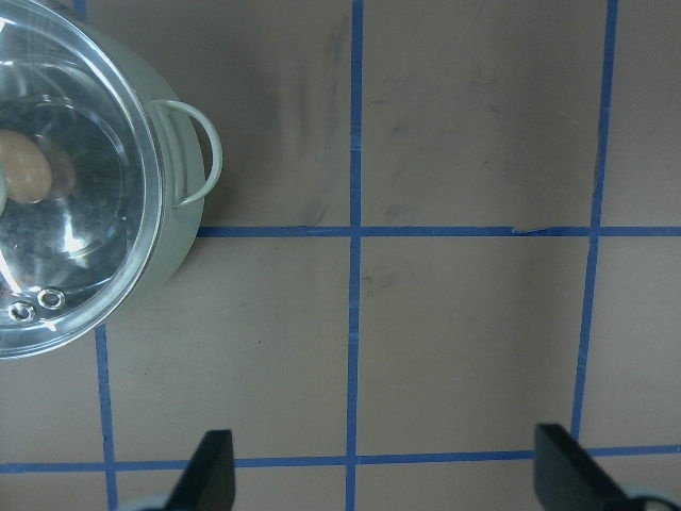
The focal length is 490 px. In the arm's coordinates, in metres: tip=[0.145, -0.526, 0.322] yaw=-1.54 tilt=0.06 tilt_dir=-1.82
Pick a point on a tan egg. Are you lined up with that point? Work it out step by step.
Tan egg: at (22, 159)
Going straight down, the gripper lands at: (338, 280)
Gap right in the image ≈ -0.236 m
Gap up in the image ≈ 0.112 m
Image right, in the arm's axes = (cos(yaw), sin(yaw)) = (cos(-1.54), sin(-1.54)) = (0.031, -1.000)
Image up, in the arm's axes = (-sin(yaw), cos(yaw)) = (1.000, 0.031)
Move = gap right * image right + gap up * image up = -0.236 * (0.031, -1.000) + 0.112 * (1.000, 0.031) = (0.105, 0.239) m
Goal = tip + move = (0.145, -0.526) + (0.105, 0.239) = (0.250, -0.287) m
Length of the move = sqrt(0.105^2 + 0.239^2) = 0.261 m
Lined up (within 0.02 m)? 0.261 >= 0.02, so no
